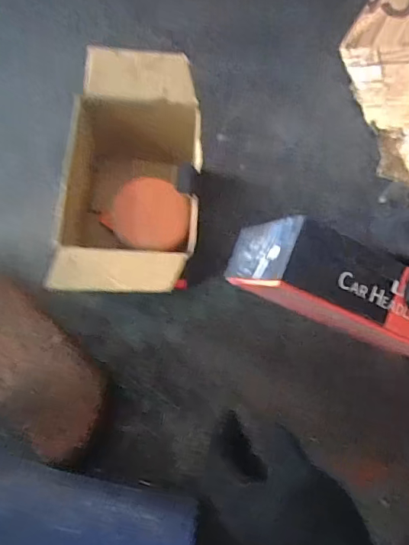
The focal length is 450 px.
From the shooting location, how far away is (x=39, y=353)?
0.508 meters

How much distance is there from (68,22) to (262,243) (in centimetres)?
60.2

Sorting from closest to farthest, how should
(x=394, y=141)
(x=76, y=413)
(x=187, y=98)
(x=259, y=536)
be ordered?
(x=259, y=536), (x=76, y=413), (x=187, y=98), (x=394, y=141)

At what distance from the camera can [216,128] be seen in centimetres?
66.3

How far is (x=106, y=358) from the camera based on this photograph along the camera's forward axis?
55.2cm

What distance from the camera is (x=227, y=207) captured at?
0.616 m

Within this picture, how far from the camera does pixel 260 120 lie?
67.1cm

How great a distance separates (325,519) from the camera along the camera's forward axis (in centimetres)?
29.4

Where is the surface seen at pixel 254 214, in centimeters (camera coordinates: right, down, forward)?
(6.9, -7.9, 61.3)

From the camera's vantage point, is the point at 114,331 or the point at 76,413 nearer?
the point at 76,413

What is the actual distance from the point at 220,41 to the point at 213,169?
230 mm

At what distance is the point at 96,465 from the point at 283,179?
447 millimetres

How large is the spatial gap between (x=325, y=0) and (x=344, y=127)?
28.7 centimetres

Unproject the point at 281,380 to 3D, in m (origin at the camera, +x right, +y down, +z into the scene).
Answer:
(0.094, 0.133, 0.536)

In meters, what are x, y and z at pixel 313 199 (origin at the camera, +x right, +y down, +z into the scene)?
(0.154, -0.101, 0.626)

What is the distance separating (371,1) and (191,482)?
2.377 feet

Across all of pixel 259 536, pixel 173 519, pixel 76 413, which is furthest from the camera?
pixel 76 413

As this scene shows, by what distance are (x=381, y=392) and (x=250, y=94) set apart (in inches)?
18.36

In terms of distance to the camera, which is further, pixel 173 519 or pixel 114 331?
pixel 114 331

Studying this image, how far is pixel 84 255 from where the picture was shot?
0.453m

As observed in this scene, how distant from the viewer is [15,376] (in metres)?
0.499

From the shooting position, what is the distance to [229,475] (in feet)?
1.088
